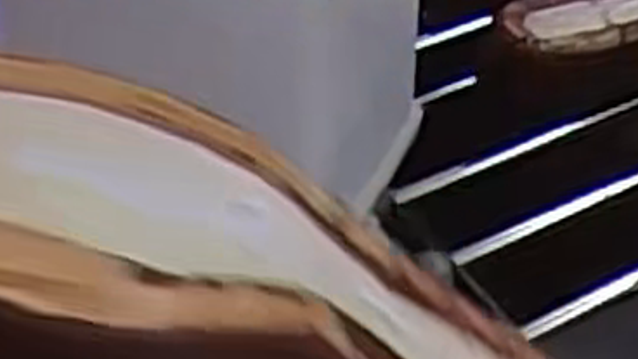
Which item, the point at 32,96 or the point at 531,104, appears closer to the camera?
the point at 32,96

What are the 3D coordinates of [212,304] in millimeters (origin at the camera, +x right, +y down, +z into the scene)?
(-23, 28, 294)

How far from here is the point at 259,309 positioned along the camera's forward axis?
0.303 m

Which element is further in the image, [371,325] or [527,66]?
[527,66]

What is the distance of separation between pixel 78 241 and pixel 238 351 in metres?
0.043

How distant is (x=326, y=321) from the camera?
12.66 inches

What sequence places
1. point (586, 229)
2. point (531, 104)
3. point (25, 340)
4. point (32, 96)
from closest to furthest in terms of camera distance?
point (25, 340)
point (32, 96)
point (586, 229)
point (531, 104)

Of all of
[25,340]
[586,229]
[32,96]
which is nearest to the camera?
[25,340]

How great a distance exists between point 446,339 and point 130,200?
10.5 centimetres

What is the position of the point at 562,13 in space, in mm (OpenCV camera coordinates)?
(145, -100, 758)

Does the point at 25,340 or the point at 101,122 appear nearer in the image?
the point at 25,340

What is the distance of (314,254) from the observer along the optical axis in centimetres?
33.0

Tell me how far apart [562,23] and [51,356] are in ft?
1.707

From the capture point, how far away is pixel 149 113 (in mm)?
324

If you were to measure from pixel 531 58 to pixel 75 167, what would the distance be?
0.488 m

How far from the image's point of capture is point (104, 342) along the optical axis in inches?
11.05

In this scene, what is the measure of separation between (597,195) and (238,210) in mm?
443

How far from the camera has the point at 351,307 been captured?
332mm

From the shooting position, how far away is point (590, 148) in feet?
2.504

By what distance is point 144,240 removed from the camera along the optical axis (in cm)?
29.2

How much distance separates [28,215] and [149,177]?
0.034 m

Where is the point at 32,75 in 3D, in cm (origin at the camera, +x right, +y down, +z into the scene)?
(-6.6, -2.4, 31.0)

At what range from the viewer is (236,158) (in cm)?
32.7
